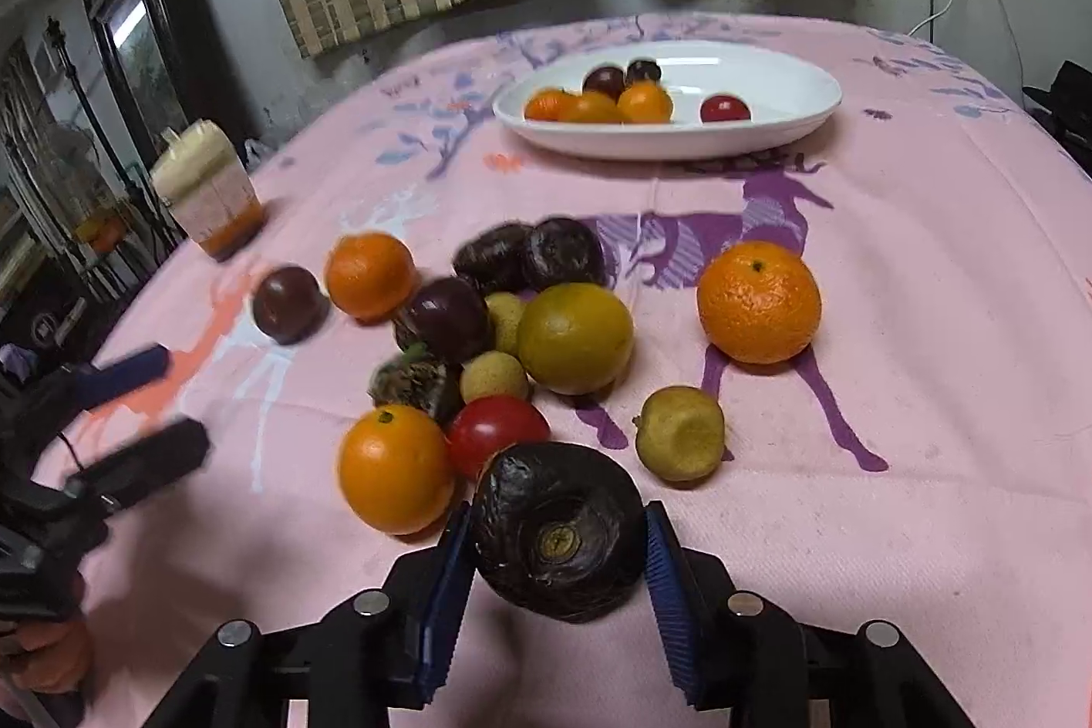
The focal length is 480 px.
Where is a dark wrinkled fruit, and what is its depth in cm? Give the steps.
Location: (559, 535)
Edge pixels: (471, 519), (645, 543)
Span in pixels = sqrt((645 - 471)^2 + (543 - 519)^2) = 176 px
Real span: about 4.1 cm
Depth = focal length * real span / span in pixels = 480 * 4.1 / 176 = 11.2 cm
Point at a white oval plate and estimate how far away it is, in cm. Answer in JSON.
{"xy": [790, 96], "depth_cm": 27.6}
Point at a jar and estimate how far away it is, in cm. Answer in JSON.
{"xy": [200, 176], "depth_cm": 27.6}
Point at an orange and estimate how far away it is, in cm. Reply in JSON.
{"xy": [760, 309], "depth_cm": 13.9}
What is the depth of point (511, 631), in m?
0.118
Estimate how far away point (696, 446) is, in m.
0.125
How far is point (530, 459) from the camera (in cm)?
10.4
